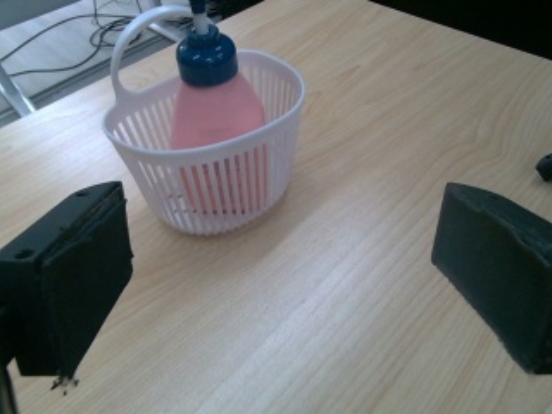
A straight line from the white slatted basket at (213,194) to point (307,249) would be 8.6 centimetres long.
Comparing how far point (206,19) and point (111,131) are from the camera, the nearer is point (206,19).
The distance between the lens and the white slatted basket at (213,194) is 25.5 centimetres.
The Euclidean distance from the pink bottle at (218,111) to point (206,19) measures 5.2 centimetres.
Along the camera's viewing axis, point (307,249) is 29.0 centimetres out.
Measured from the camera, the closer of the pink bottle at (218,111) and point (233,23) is the pink bottle at (218,111).
